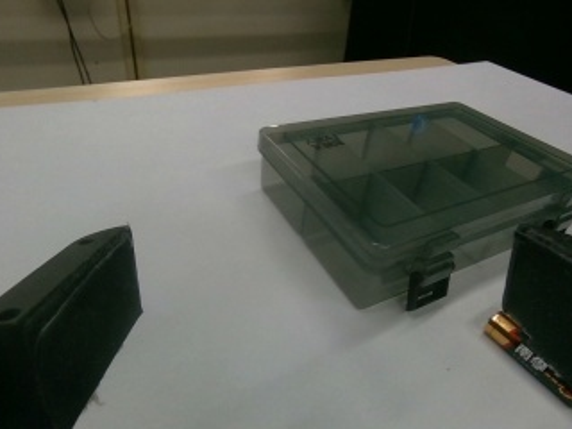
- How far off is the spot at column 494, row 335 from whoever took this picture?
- 20.1 centimetres.
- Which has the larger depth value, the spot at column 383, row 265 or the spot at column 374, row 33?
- The spot at column 374, row 33.
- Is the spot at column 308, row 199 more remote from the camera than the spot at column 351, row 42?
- No.
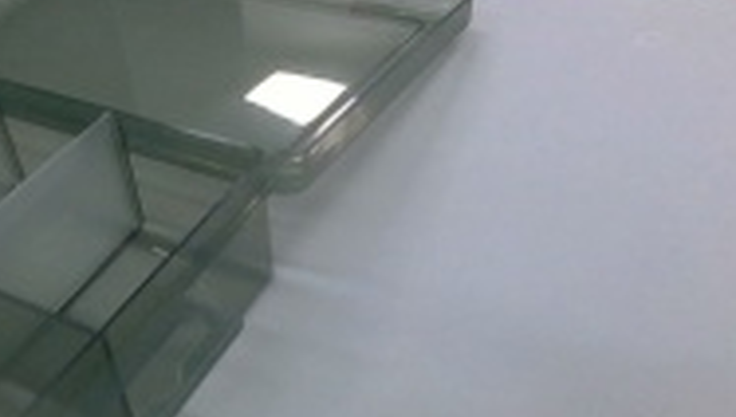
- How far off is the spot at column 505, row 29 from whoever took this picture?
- 32.3 centimetres.
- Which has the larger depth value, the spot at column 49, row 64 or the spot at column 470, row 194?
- The spot at column 49, row 64.
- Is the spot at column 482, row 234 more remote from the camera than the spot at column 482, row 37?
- No.
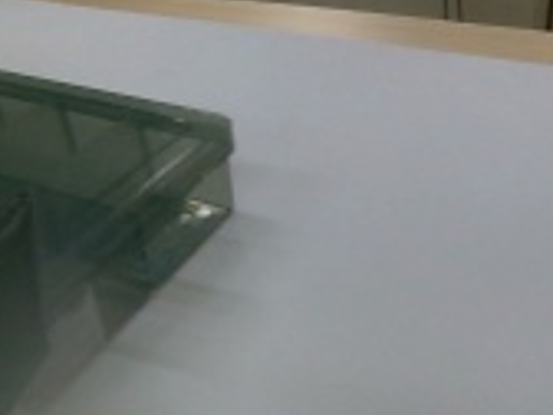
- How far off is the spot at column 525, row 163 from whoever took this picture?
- 33.3 centimetres.
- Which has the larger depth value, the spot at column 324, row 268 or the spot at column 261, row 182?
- The spot at column 261, row 182.
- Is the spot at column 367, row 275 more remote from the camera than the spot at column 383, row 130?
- No.
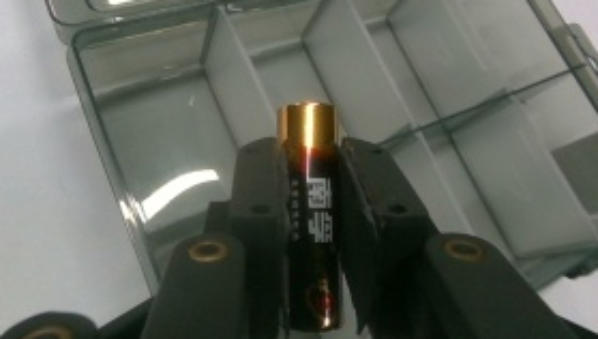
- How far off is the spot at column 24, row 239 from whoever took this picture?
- 14.9 centimetres.
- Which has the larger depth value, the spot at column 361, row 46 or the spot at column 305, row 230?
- The spot at column 361, row 46.
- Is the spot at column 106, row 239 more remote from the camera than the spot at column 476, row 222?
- No.
